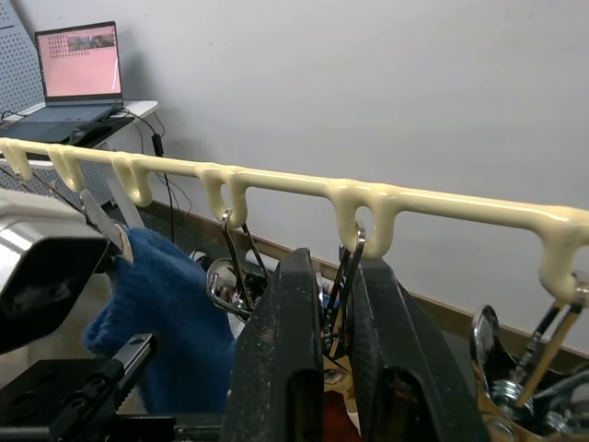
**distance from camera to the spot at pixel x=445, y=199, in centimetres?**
7 centimetres

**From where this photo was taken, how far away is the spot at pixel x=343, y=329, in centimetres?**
9 centimetres

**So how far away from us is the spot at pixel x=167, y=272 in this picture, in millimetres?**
204 millimetres

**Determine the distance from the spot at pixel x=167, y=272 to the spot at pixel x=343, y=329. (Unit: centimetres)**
14 centimetres

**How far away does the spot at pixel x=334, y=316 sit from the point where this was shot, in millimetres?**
88 millimetres

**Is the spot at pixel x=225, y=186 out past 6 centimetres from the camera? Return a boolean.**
True

